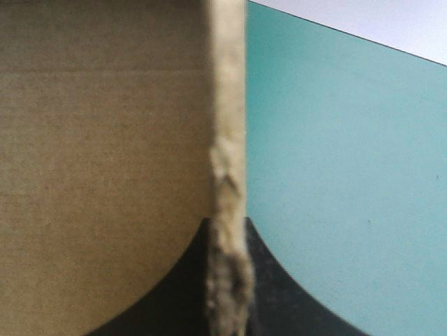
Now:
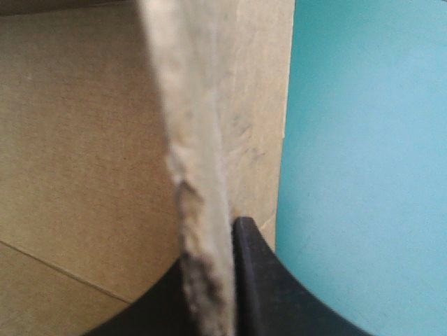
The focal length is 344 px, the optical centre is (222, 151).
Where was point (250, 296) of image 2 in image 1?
on the gripper
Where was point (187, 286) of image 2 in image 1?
on the gripper
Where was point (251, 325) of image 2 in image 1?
on the gripper
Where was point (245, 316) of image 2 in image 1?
on the gripper
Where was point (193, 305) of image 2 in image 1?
on the gripper
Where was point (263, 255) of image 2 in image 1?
on the gripper
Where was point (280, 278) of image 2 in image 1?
on the gripper
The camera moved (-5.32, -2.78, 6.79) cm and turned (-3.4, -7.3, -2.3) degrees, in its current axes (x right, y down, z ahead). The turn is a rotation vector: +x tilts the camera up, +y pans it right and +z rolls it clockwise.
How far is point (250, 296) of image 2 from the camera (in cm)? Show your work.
Match in image 1: it moves with the camera, so can't triangulate
Depth: about 7.4 cm
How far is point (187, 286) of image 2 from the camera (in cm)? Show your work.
Match in image 1: it moves with the camera, so can't triangulate
Depth: about 7.7 cm
